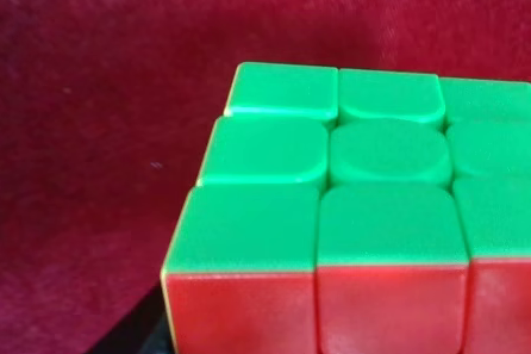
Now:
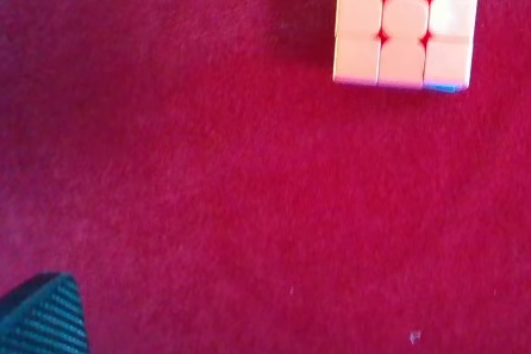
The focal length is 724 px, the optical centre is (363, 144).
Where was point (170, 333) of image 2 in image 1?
out of view
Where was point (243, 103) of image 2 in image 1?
[124, 289]
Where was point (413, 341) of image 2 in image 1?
out of view
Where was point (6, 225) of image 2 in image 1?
out of view
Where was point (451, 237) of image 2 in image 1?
out of view
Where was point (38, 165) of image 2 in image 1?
out of view
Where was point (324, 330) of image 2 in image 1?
out of view
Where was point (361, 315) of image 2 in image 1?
out of view
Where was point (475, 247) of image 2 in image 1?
out of view
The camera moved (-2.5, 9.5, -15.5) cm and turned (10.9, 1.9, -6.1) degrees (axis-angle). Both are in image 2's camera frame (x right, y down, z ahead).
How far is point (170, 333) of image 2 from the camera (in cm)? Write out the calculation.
In image 1: out of view, so can't triangulate
Depth by eye ≈ 37.6 cm
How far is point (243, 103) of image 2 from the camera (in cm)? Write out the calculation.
In image 1: (124, 289)
Lens distortion: small
Without the rotation = (124, 289) rotated by (-10.9, -1.9, 6.1) degrees = (60, 412)
Parallax in y = 412 - 103 = 309 px
Pixels from centre = 412 - 144 = 268 px
Depth = (focal length * move down - pixels from centre * move ahead) / parallax = (724 * 9.5 - 268 * (-15.5)) / 309 = (6878 - (-4154)) / 309 = 11032 / 309 = 35.7 cm
